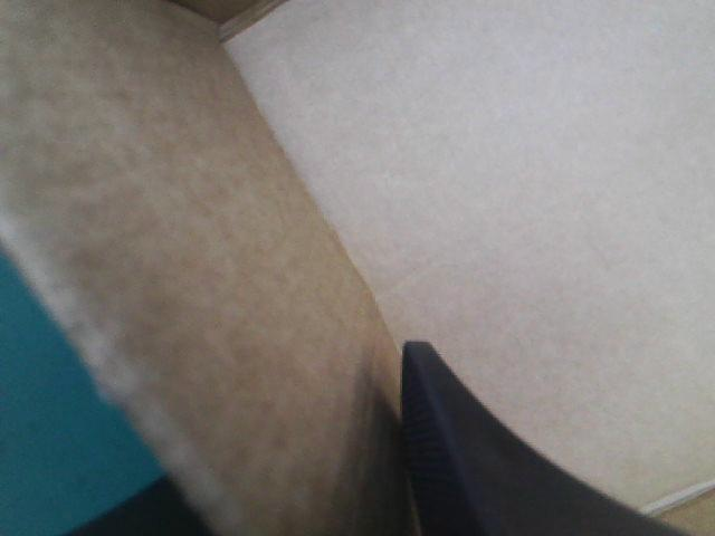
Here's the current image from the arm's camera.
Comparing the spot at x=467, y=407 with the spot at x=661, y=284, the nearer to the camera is the spot at x=467, y=407.
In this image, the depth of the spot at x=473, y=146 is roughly 166 millimeters.
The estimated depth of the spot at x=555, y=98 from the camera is 160 millimeters.
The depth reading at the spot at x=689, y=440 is 174 millimeters.
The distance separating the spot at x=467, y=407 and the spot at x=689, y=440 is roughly 127 millimeters.
